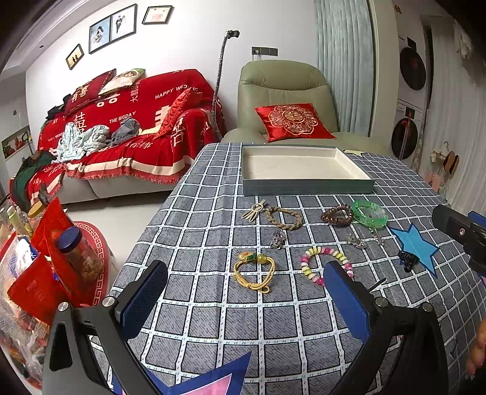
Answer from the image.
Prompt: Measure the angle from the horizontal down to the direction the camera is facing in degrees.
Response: 34

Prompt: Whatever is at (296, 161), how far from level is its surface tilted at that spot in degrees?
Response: 0

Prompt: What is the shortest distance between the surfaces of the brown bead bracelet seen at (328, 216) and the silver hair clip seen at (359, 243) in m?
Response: 0.02

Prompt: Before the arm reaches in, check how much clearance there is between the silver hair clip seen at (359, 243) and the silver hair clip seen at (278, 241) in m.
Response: 0.10

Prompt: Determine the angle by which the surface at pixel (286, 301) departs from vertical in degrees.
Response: 90

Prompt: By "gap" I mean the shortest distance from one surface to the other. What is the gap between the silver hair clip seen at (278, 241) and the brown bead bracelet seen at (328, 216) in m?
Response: 0.07

